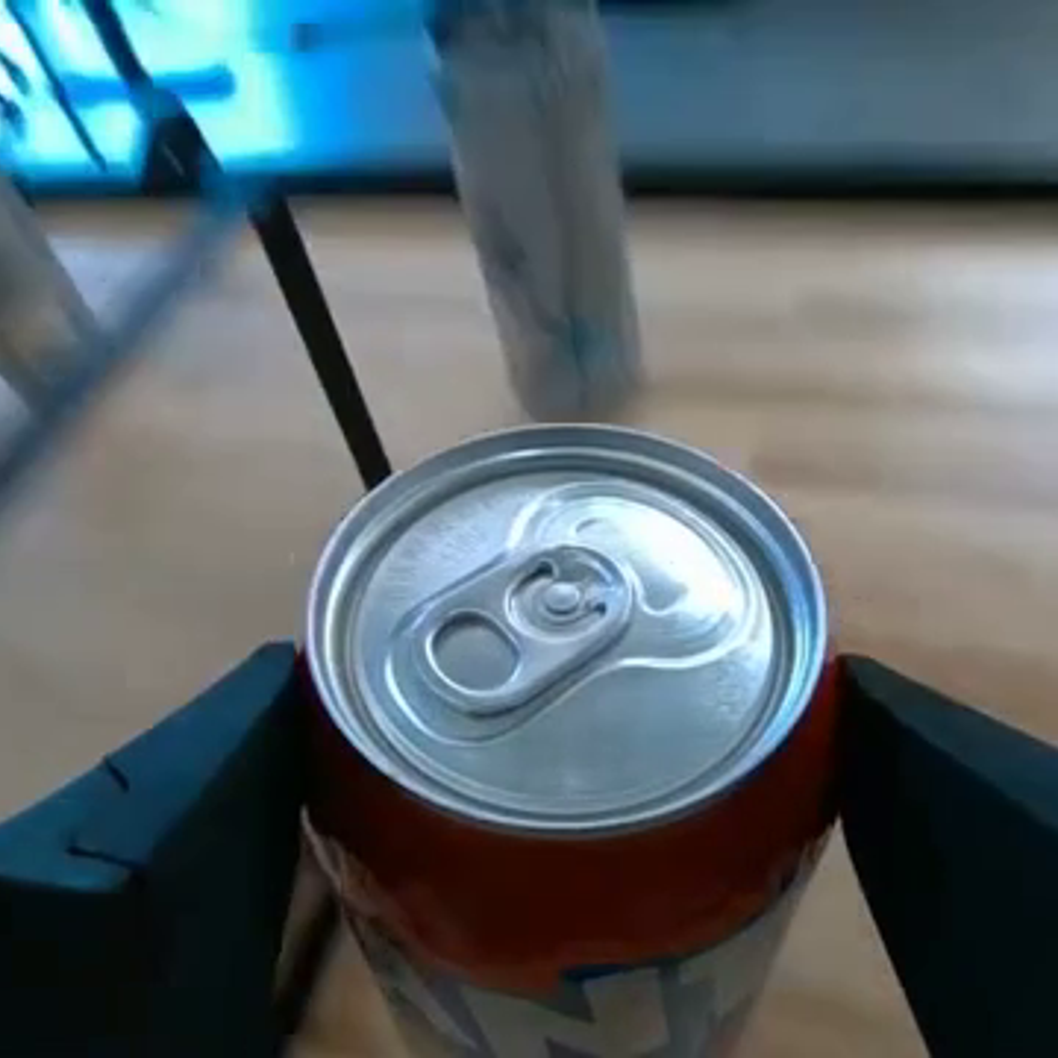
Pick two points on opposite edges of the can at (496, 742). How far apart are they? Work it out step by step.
True span ≈ 5.2 cm
Edges: (310, 742), (833, 742)
Span in the image = 833 - 310 = 523 px
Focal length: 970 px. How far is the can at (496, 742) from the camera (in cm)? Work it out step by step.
Depth = focal length · true span / span in the image = 970 · 5.2 / 523 = 9.6 cm
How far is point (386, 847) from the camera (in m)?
0.092
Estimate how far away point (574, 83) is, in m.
0.299
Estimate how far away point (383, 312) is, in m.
0.488
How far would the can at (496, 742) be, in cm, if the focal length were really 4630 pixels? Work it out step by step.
Depth = focal length · true span / span in the image = 4630 · 5.2 / 523 = 46.0 cm
